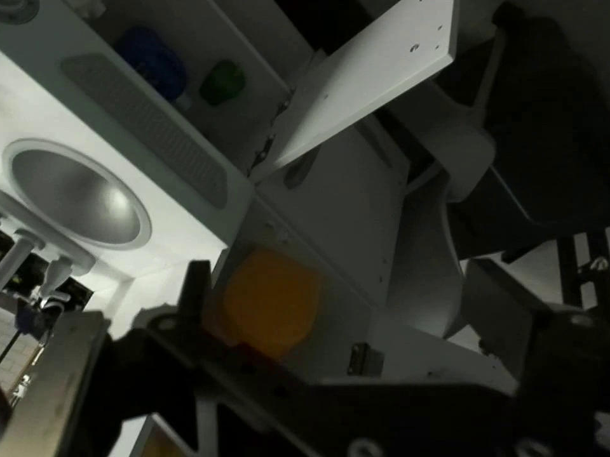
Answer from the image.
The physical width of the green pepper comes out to 6.4 cm.
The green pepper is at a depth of 60.1 cm.
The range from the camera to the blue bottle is 60.1 cm.
